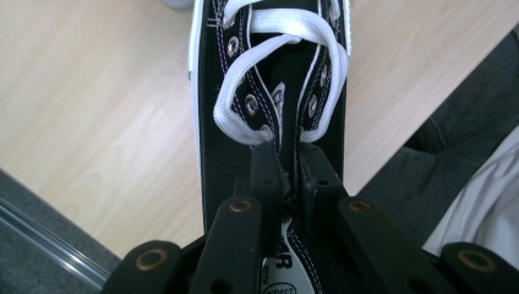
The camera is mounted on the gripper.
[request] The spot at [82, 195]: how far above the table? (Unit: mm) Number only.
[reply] 0
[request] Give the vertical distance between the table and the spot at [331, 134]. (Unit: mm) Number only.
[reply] 148
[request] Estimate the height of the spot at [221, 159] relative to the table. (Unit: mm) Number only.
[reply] 150
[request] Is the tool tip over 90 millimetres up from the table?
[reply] Yes
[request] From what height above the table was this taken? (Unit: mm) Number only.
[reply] 308
